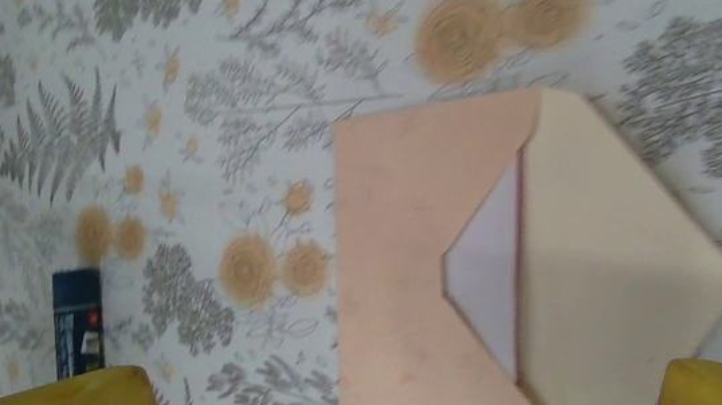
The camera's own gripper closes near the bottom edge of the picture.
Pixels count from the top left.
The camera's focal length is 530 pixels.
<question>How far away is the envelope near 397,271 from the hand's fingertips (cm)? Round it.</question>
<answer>16 centimeters</answer>
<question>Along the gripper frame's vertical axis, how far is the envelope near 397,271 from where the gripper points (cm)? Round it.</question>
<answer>down by 7 centimeters</answer>
